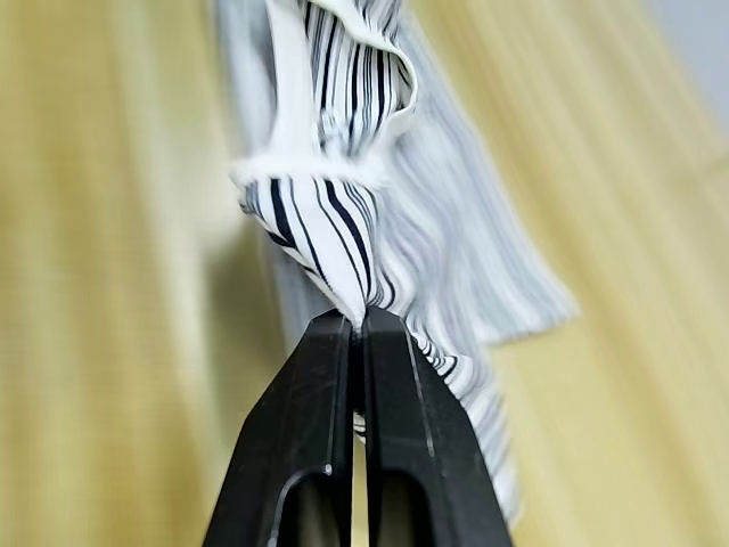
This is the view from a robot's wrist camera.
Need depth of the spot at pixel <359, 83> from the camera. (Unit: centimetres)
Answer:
17.6
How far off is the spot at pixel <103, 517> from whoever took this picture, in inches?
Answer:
4.6
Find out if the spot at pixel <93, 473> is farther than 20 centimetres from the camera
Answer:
nope
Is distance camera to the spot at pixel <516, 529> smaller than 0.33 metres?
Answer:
yep
